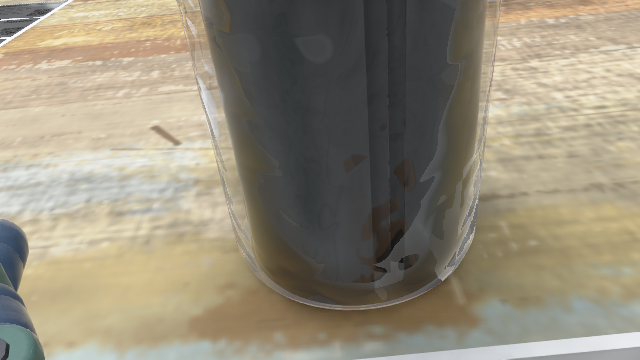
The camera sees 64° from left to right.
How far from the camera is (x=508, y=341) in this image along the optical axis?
145 mm

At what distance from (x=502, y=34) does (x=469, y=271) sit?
22.2cm

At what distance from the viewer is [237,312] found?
0.163 meters

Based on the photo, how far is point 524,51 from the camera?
310mm

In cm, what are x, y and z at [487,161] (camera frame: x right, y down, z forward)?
(7.2, -0.8, 21.9)

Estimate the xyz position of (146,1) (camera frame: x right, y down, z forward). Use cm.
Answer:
(-16.6, -17.1, 48.6)

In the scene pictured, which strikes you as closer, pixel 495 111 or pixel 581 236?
pixel 581 236

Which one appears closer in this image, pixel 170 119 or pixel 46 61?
pixel 170 119

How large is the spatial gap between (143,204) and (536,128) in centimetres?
18.1

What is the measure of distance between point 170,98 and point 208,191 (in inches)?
4.15

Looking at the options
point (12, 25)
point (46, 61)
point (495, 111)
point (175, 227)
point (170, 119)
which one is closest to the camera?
point (175, 227)

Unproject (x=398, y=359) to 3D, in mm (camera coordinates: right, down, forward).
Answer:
(22, 51, 144)

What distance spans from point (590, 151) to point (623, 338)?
0.326 feet

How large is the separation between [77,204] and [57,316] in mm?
65

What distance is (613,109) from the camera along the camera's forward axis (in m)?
0.245

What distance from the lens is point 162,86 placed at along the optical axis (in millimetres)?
317

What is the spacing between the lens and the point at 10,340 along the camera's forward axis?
0.198 ft

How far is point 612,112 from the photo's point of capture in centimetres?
24.3

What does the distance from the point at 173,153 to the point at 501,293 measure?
16.4 centimetres

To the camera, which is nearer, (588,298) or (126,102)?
(588,298)

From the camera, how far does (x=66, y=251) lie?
0.641 feet

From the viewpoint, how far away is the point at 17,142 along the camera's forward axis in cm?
27.3

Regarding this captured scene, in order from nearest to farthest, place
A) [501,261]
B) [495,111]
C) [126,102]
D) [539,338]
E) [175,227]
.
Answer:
1. [539,338]
2. [501,261]
3. [175,227]
4. [495,111]
5. [126,102]
